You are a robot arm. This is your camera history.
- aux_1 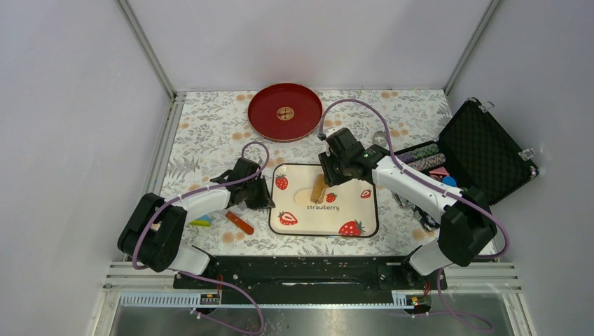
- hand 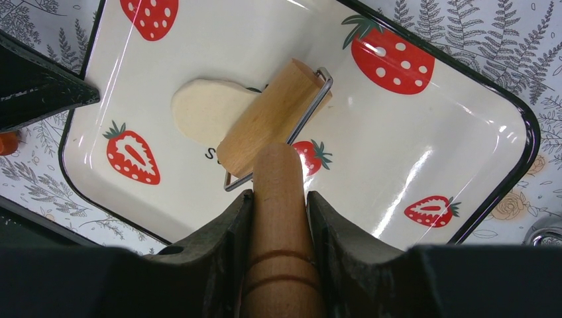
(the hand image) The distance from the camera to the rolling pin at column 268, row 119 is 8.5 in.
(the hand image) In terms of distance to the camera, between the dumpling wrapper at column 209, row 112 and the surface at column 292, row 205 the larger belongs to the dumpling wrapper at column 209, row 112.
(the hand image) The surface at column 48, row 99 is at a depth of 8.7 in.
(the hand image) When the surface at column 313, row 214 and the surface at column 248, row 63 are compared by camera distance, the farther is the surface at column 248, row 63.
